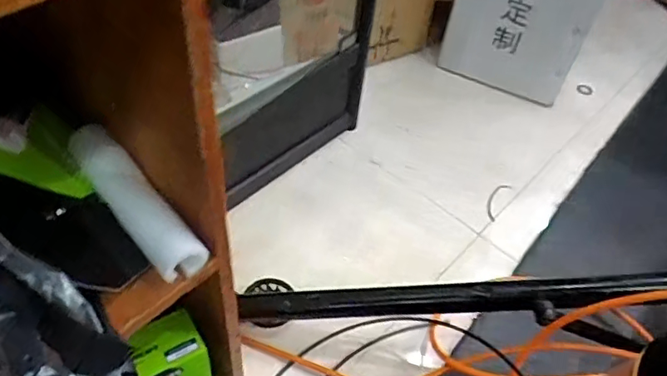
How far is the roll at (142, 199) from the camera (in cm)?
42.9
